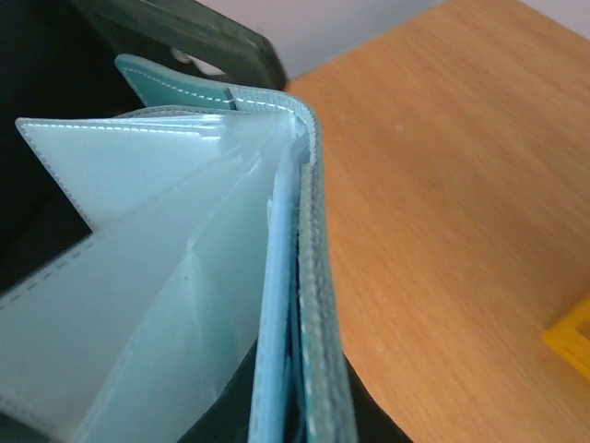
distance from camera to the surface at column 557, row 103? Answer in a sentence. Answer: The estimated depth of the surface at column 557, row 103 from the camera is 49.0 cm.
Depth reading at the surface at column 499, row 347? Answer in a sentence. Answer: The distance from the camera to the surface at column 499, row 347 is 37.2 cm.
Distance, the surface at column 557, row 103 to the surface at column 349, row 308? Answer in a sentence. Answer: As the crow flies, the surface at column 557, row 103 to the surface at column 349, row 308 is 40.0 cm.
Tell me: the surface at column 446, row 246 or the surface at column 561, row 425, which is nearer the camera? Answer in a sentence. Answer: Depth-wise, of the surface at column 446, row 246 and the surface at column 561, row 425, the nearer is the surface at column 561, row 425.
